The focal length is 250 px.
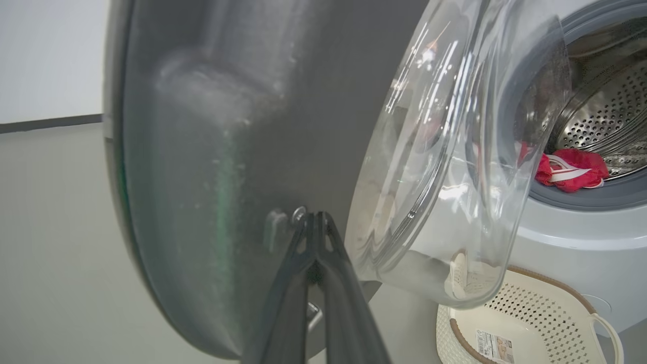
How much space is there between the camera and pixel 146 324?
43.8 cm

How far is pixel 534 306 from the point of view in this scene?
0.486m

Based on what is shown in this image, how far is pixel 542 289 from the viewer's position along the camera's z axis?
466mm

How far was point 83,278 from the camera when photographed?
48.2 centimetres

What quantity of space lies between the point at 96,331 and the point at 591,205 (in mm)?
871

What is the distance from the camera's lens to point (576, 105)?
1.738 ft

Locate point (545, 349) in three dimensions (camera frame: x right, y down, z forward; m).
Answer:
(0.444, 0.343, 0.460)

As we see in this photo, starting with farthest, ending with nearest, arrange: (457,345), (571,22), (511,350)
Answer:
1. (511,350)
2. (457,345)
3. (571,22)

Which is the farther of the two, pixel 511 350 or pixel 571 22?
pixel 511 350

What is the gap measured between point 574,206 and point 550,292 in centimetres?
18.6

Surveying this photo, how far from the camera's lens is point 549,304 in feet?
1.539

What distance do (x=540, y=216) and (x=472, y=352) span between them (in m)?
0.264

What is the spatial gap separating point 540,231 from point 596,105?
0.334m

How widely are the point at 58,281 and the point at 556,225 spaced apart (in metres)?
0.946

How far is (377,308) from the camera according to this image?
52.0cm

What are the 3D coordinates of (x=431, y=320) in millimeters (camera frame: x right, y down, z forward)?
(228, 299, 506)

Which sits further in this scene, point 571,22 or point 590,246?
point 590,246

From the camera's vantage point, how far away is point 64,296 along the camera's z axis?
44.5 centimetres

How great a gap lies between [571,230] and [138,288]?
32.45 inches

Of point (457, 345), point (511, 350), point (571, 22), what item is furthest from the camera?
point (511, 350)

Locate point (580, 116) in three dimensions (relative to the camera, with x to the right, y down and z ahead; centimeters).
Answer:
(58.5, -13.5, 53.0)

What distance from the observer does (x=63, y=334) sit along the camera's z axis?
39.3cm
